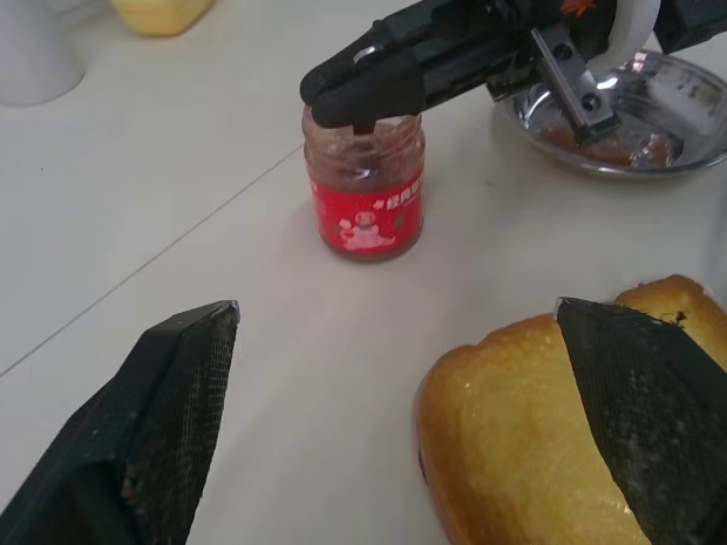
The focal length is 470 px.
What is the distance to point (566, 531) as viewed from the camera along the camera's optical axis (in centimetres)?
14.6

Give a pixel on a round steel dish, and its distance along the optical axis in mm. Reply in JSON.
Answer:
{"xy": [641, 120], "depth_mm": 302}

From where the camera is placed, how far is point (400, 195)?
0.697 ft

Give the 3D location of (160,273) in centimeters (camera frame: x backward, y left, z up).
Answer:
(-25.5, 11.4, -0.1)

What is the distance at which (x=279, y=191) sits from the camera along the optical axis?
29.1cm

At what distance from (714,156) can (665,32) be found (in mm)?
129

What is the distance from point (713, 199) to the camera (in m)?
0.260

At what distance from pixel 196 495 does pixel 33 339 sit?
0.694 ft

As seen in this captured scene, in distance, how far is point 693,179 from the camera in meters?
0.272

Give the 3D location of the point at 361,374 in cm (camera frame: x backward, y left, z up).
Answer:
(-20.7, 0.1, -4.6)

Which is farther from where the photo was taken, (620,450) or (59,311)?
(59,311)

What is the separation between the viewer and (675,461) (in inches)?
2.54

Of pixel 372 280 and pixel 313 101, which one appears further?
pixel 372 280

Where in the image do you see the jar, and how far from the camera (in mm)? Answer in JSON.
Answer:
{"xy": [362, 195], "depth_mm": 206}

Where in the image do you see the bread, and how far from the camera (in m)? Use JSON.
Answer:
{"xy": [536, 448], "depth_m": 0.163}

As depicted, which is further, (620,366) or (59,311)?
(59,311)

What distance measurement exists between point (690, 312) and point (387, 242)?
5.31 inches

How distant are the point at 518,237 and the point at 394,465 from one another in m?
0.139

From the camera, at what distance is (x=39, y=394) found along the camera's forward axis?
212 millimetres

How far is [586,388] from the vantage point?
89mm
